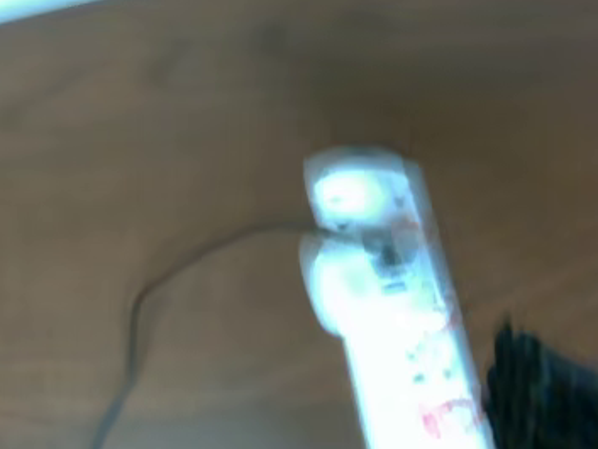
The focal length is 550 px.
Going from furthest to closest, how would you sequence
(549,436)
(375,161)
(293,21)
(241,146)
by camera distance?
(293,21) > (241,146) > (375,161) > (549,436)

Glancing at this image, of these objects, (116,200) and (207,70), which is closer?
(116,200)

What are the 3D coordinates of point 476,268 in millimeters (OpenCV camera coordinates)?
(114, 28, 390)

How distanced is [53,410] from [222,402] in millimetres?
119

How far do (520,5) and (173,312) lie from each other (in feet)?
1.112

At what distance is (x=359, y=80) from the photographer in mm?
421

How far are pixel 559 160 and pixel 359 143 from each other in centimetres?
13.2

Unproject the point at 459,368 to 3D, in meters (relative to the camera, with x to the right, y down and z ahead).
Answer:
(0.093, 0.085, 0.353)

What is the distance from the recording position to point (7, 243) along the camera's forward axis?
39.2 centimetres

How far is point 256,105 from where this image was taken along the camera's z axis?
418 millimetres

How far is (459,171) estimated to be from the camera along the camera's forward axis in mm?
405

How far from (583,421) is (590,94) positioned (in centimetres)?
39.3

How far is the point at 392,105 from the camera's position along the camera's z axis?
16.37 inches

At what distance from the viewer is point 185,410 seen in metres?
0.363

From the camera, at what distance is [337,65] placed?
42.5 centimetres

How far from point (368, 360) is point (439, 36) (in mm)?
244

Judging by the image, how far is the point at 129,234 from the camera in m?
0.393

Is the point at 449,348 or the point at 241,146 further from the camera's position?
the point at 241,146

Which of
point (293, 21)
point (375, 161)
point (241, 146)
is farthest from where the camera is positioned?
point (293, 21)

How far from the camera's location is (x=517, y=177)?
0.405 meters

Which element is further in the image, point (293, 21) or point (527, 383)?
point (293, 21)

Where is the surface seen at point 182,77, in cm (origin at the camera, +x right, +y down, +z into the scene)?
(-9.3, -11.7, 42.5)

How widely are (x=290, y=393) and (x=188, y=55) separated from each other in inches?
10.51
